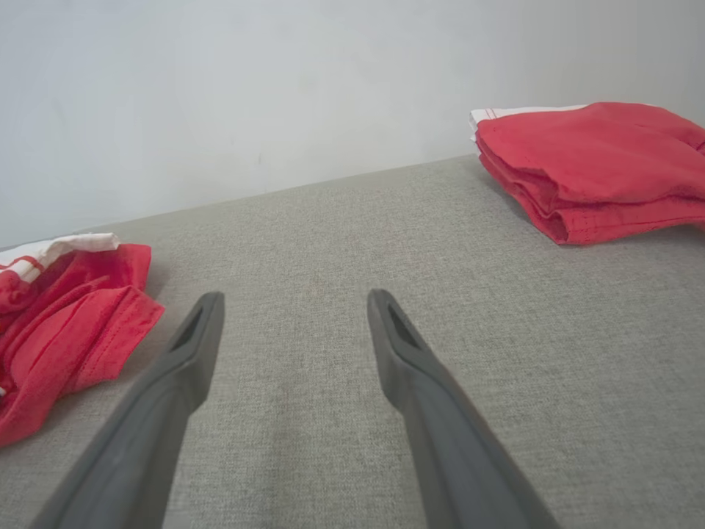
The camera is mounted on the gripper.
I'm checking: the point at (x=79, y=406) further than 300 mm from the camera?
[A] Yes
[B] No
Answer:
[B] No
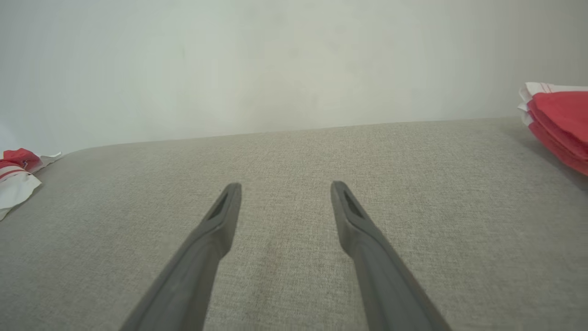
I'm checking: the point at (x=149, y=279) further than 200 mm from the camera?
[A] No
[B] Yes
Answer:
[A] No
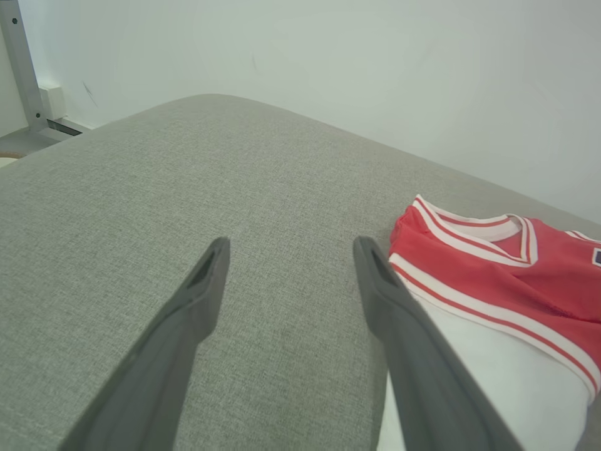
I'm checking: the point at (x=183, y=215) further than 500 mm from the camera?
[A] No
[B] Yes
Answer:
[A] No
